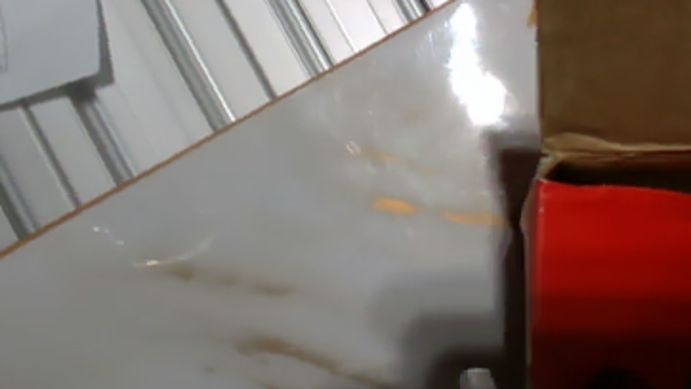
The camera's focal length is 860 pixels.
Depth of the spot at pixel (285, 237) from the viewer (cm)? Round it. 34
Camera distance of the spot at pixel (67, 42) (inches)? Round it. 14
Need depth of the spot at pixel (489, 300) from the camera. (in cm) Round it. 33
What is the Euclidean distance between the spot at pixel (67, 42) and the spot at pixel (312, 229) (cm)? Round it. 12
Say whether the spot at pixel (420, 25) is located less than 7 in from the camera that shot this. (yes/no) No.
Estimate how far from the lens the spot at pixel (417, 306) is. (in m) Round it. 0.34
